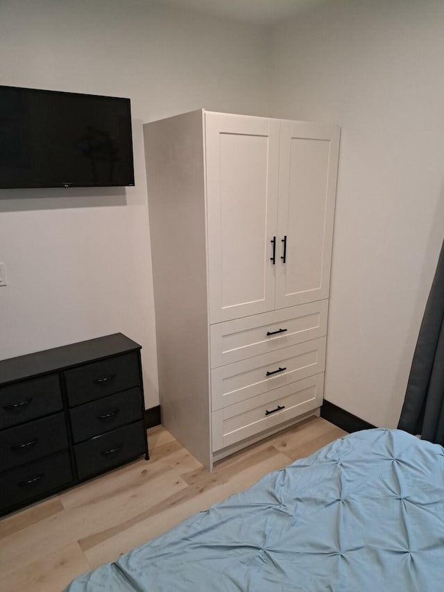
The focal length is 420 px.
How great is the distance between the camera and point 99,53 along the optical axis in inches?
88.9

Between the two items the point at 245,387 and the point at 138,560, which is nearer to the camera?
the point at 138,560

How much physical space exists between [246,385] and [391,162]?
4.89ft

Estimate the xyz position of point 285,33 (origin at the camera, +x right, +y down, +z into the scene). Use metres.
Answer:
(0.41, -1.71, 2.74)

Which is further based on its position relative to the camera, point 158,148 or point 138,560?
point 158,148

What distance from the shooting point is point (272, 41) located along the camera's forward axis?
2.86 metres

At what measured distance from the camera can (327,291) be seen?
2.75 meters

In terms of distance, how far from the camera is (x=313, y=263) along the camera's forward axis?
103 inches

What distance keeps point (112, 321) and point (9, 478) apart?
0.99 m

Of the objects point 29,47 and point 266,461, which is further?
point 266,461

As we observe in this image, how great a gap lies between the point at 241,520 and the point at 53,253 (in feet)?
5.51

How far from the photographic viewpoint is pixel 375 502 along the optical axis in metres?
1.38

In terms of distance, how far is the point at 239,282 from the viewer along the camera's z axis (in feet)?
7.50

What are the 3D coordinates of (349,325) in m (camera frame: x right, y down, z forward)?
(0.82, 0.19, 2.68)

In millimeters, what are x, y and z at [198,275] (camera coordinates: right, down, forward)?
(-127, -111, 2234)

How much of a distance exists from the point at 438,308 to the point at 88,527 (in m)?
2.02

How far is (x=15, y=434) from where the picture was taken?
2037mm

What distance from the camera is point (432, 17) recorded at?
6.49 feet

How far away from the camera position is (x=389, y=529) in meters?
1.27

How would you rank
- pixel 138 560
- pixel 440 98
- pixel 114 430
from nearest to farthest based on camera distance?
pixel 138 560, pixel 440 98, pixel 114 430

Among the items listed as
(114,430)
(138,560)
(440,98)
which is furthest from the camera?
(114,430)

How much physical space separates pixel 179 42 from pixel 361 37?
1043 millimetres

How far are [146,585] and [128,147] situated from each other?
2026 millimetres
